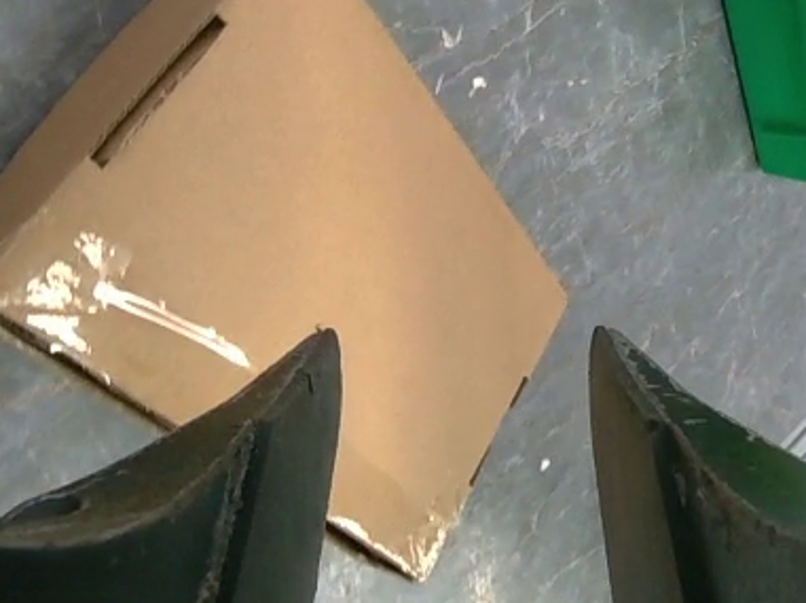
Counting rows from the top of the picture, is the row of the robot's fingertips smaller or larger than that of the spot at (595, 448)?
The row number is smaller for the robot's fingertips.
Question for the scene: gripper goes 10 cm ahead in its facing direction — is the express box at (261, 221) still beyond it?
No.
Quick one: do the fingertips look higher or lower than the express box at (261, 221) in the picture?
In the picture, the fingertips appear lower than the express box at (261, 221).
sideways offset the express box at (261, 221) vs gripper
Maybe 2.3 in to the left.
